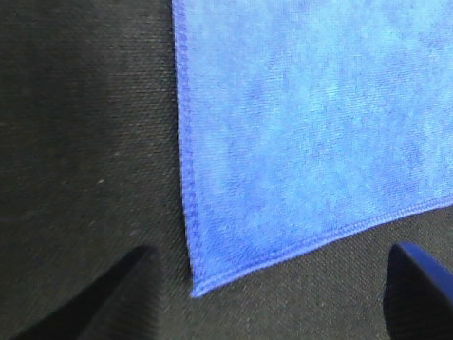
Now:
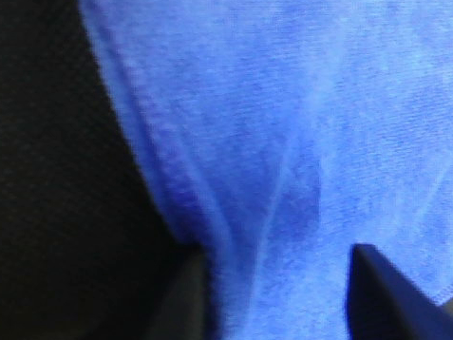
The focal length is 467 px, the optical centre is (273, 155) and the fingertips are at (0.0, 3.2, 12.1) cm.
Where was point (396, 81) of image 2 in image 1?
[374, 45]
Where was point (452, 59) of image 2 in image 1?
[413, 35]
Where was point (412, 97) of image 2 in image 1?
[386, 57]
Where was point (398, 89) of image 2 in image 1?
[376, 51]
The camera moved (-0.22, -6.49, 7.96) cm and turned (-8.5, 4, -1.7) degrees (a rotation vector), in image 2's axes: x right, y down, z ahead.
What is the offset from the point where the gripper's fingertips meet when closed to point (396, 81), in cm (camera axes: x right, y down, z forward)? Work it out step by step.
Match in image 1: (374, 45)
Lens distortion: small
With the camera's turn undone = (374, 45) rotated by (8.5, -4, 1.7) degrees = (349, -27)
Parallax in y = -27 - 81 = -108 px
Pixels from centre = -27 - 155 = -182 px
Depth = (focal length × move down - pixels from centre × move ahead) / parallax = (467 × (-6.49) - (-182) × 7.96) / (-108) = (-3030.83 - (-1448.72)) / (-108) = -1582.11 / (-108) = 14.6 cm
Right of the camera = (x - centre x) × depth / focal length = (396 - 273) × 14.6 / 467 = 3.8 cm
Down from the camera = (y - centre y) × depth / focal length = (81 - 155) × 14.6 / 467 = -2.3 cm
From the fingertips = (right, down, depth) - fingertips = (3.8, -2.3, 14.6) - (0.0, 3.2, 12.1) = (3.8, -5.5, 2.5) cm
Would the fingertips close on that exact spot? no
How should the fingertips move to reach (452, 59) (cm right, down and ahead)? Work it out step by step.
Match in image 1: (413, 35)
Lens distortion: small
With the camera's turn undone = (413, 35) rotated by (8.5, -4, 1.7) degrees = (389, -35)
Parallax in y = -35 - 59 = -94 px
Pixels from centre = -35 - 155 = -190 px
Depth = (focal length × move down - pixels from centre × move ahead) / parallax = (467 × (-6.49) - (-190) × 7.96) / (-94) = (-3030.83 - (-1512.4)) / (-94) = -1518.43 / (-94) = 16.2 cm
Right of the camera = (x - centre x) × depth / focal length = (452 - 273) × 16.2 / 467 = 6.2 cm
Down from the camera = (y - centre y) × depth / focal length = (59 - 155) × 16.2 / 467 = -3.3 cm
From the fingertips = (right, down, depth) - fingertips = (6.2, -3.3, 16.2) - (0.0, 3.2, 12.1) = (6.2, -6.5, 4.1) cm
Would the fingertips close on that exact spot? no
